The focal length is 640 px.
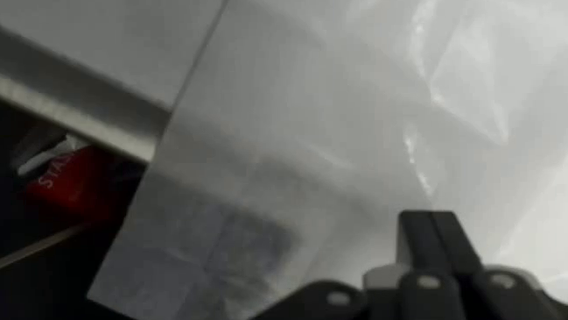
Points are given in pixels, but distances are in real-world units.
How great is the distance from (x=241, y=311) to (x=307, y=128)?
57mm

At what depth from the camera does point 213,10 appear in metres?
0.158

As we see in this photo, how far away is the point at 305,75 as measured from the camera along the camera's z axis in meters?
0.162

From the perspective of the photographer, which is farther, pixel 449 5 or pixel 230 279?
pixel 230 279

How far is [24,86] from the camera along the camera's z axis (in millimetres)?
162

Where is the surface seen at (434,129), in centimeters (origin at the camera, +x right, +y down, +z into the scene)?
(3.9, -0.8, 16.5)

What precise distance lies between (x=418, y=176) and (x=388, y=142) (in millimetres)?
13

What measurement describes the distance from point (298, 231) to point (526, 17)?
0.080m

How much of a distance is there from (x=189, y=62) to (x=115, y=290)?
0.223 ft

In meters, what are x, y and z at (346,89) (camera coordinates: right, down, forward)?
(0.016, -0.018, 0.163)

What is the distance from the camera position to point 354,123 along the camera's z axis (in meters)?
0.165

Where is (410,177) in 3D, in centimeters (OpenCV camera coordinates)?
(3.3, 0.5, 16.7)

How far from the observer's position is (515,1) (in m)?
0.161

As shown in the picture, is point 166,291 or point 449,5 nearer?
point 449,5

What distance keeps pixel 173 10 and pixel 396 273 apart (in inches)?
3.22

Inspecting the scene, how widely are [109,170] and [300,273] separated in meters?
0.349

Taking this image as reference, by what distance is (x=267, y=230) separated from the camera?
6.82 inches

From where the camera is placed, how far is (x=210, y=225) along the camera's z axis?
174 millimetres

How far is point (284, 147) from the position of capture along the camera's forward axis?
0.167 m

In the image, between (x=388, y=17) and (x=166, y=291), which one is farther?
(x=166, y=291)

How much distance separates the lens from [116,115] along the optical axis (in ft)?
0.545
